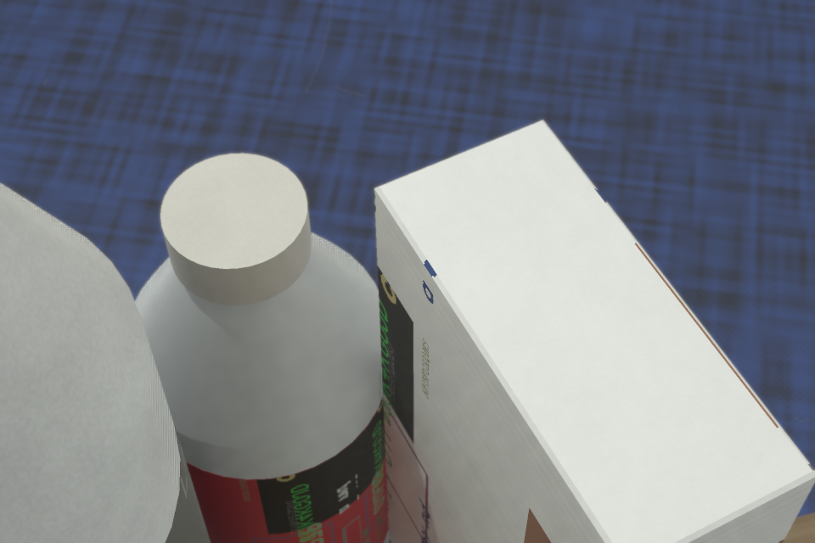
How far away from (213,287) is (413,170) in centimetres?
21.2

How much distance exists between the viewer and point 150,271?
1.476 ft

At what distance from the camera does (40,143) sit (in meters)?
0.483

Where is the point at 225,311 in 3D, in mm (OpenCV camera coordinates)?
(-38, 8, 280)

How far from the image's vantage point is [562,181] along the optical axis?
0.253m

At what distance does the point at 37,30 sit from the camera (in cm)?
51.7

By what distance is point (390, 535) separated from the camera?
0.380m

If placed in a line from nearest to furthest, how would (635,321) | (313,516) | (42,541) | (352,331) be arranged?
(42,541)
(635,321)
(352,331)
(313,516)

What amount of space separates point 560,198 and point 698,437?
5.4cm

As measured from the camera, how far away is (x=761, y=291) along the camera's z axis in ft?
1.455

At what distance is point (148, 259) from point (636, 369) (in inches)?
10.15

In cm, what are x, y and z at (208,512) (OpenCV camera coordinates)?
(-4.9, 5.9, 32.7)

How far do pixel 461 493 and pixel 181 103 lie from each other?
255 mm

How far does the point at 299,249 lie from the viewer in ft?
0.897

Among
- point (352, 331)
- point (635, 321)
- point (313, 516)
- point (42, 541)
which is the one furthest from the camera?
point (313, 516)

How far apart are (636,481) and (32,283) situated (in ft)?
0.327

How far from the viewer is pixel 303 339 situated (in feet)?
0.942

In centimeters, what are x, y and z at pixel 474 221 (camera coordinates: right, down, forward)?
(1.2, -0.9, 24.8)

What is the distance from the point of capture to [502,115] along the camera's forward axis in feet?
1.605

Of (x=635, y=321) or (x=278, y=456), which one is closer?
(x=635, y=321)

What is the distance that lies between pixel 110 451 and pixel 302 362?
92 millimetres

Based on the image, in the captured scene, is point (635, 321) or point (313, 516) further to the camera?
point (313, 516)

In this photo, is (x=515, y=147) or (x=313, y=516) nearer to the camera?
(x=515, y=147)
